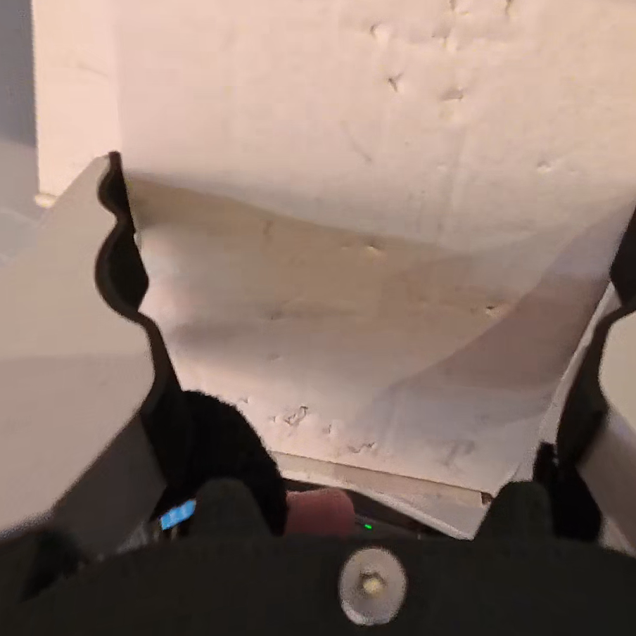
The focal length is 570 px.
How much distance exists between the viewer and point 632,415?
6.8cm

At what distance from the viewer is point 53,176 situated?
27.5 cm

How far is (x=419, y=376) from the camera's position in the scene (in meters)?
0.14

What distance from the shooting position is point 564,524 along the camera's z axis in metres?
0.14

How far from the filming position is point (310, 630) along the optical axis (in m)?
0.05

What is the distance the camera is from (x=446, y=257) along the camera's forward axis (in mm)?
116

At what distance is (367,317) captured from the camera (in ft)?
0.43

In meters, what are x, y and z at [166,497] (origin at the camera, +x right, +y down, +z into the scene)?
(-0.020, 0.023, 0.090)

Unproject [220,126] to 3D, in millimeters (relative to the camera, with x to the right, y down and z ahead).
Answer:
(-18, -37, 104)

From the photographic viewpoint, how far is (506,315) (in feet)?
0.41

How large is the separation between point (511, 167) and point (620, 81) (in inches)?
0.93

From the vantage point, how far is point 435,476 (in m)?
0.17

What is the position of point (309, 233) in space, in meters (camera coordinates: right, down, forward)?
(-0.001, -0.019, 0.118)
